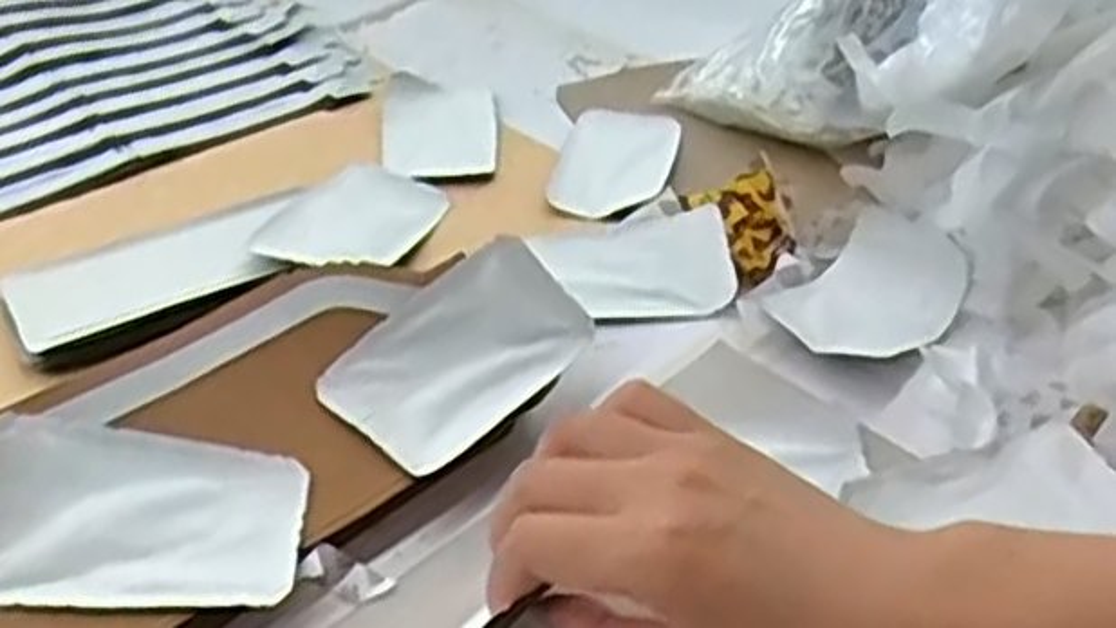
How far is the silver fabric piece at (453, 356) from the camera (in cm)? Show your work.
Opposite edges: (364, 435), (557, 281)
Physical size ≈ 10.8 cm
Size in pixels = √((557 - 364)² + (435 - 281)²) = 247 px
Focal length ≈ 1190 px
Depth = focal length · physical size / size in pixels = 1190 · 10.8 / 247 = 52.0 cm
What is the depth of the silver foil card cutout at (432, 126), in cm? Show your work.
Opposite edges: (381, 126), (498, 126)
Physical size ≈ 7.2 cm
Size in pixels = 498 - 381 = 117 px
Depth = focal length · physical size / size in pixels = 1190 · 7.2 / 117 = 73.2 cm
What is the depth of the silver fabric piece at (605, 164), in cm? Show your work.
Opposite edges: (555, 165), (674, 165)
Physical size ≈ 7.2 cm
Size in pixels = 674 - 555 = 119 px
Depth = focal length · physical size / size in pixels = 1190 · 7.2 / 119 = 72.0 cm
